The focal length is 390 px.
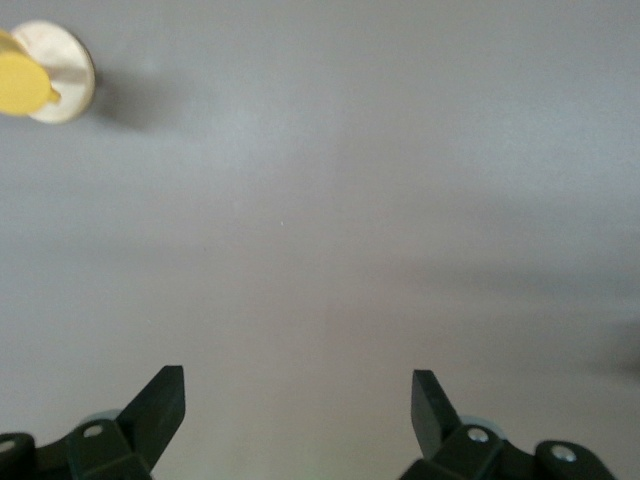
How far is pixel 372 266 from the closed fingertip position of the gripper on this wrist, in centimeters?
41.0

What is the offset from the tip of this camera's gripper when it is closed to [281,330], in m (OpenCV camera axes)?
(-0.054, 0.071, 0.434)

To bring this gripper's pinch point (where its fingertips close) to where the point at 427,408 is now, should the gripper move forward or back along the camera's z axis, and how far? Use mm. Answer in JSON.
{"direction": "back", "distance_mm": 38}

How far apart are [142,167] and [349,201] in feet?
1.007

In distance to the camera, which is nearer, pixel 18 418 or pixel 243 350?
pixel 243 350

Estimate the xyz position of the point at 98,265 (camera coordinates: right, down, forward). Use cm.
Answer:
(-35.2, 3.3, 60.3)

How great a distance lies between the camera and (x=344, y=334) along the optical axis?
59.0 cm

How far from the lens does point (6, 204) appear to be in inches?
23.42

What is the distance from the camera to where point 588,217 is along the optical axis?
0.525 metres

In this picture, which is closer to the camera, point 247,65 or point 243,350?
point 247,65

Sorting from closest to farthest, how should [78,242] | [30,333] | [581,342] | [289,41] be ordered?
[289,41], [581,342], [78,242], [30,333]

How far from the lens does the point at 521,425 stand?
595mm

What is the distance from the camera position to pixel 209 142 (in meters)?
0.550

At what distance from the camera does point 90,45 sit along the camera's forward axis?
53.6cm

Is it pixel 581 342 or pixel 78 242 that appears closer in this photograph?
pixel 581 342

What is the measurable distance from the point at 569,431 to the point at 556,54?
54.6 cm

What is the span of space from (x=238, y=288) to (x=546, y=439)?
531mm

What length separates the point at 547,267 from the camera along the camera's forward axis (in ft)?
1.784

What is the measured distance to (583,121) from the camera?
1.648 feet

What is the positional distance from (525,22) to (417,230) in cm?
29.5

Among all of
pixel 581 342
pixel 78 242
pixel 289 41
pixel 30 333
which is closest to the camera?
pixel 289 41

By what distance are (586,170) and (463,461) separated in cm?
54.9

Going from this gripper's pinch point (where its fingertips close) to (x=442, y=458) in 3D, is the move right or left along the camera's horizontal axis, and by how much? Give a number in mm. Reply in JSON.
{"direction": "right", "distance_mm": 39}

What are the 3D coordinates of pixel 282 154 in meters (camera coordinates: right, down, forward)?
(-0.057, -0.126, 0.544)

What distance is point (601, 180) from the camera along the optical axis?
51.5 cm

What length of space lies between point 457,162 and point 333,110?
0.183 metres

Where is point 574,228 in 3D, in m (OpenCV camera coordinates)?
(0.347, -0.022, 0.530)
